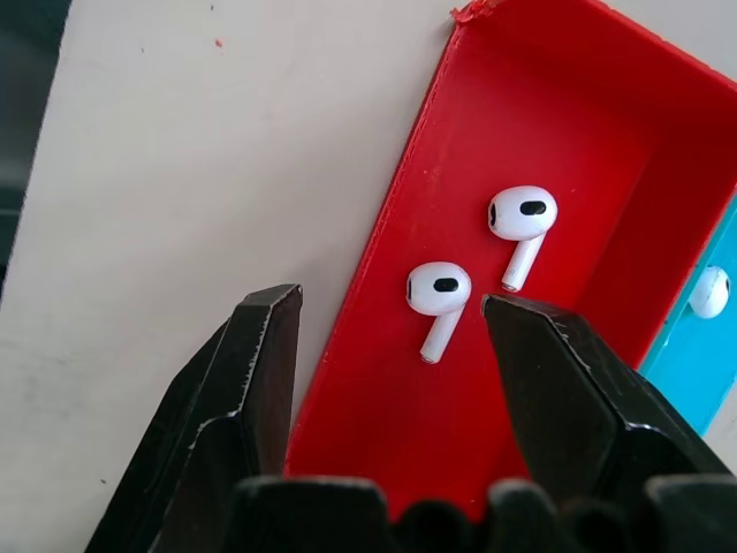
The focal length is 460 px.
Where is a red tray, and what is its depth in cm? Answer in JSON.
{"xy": [559, 97], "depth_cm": 12.5}
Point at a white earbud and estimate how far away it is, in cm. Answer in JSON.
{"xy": [709, 296], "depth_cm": 14.2}
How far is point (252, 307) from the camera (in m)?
0.09
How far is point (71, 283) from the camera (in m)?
0.12
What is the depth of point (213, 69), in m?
0.11
